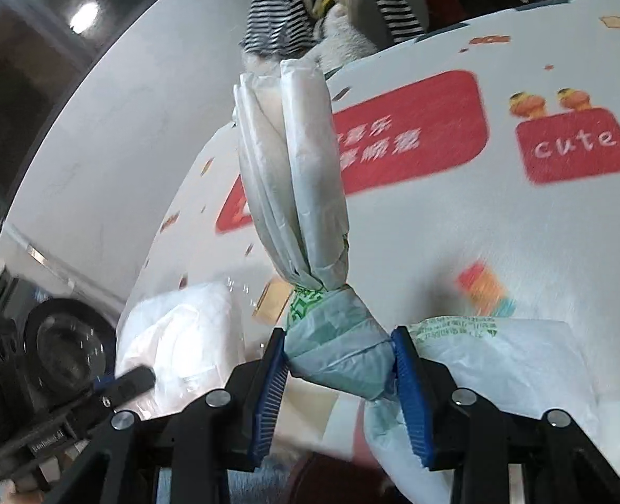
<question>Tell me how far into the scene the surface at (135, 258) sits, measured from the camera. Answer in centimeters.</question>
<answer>126.9</answer>
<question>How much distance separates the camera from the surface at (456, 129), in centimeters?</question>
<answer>27.1</answer>
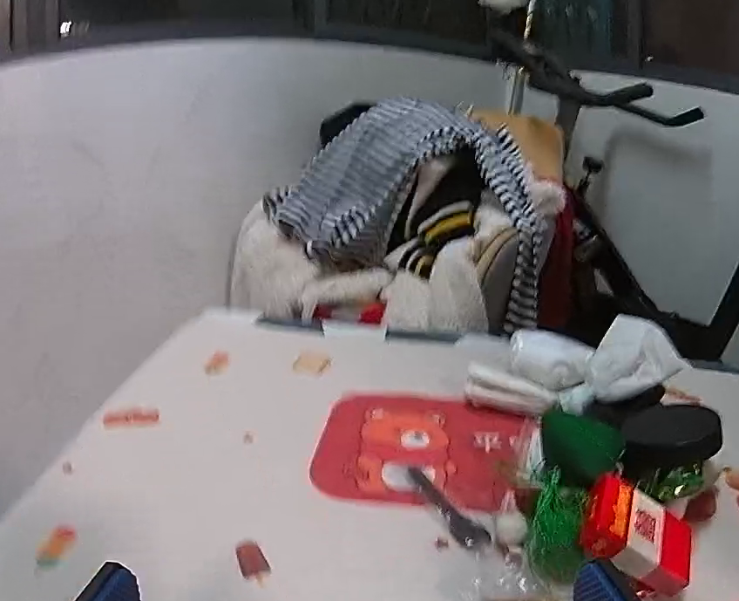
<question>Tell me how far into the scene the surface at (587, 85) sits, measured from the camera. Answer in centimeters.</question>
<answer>145.6</answer>
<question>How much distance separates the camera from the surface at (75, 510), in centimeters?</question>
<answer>37.6</answer>
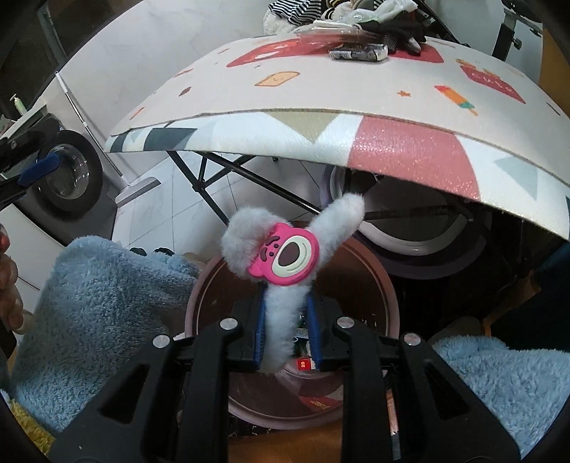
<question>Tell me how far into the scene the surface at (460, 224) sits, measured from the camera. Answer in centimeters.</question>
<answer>34.3</answer>
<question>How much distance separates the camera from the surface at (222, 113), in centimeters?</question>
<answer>18.8</answer>
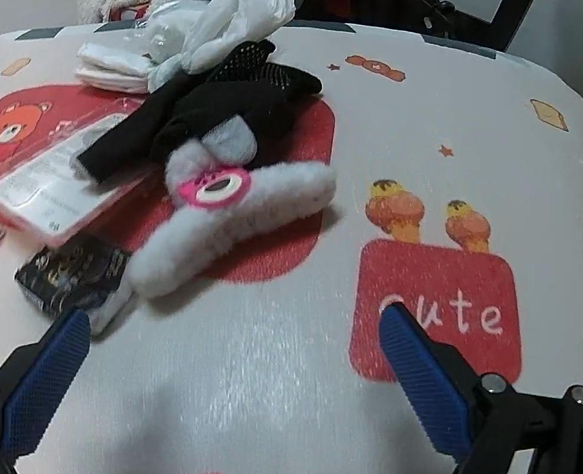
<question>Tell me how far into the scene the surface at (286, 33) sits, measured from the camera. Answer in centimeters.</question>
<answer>35.5</answer>
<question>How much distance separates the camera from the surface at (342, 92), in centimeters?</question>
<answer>28.0</answer>
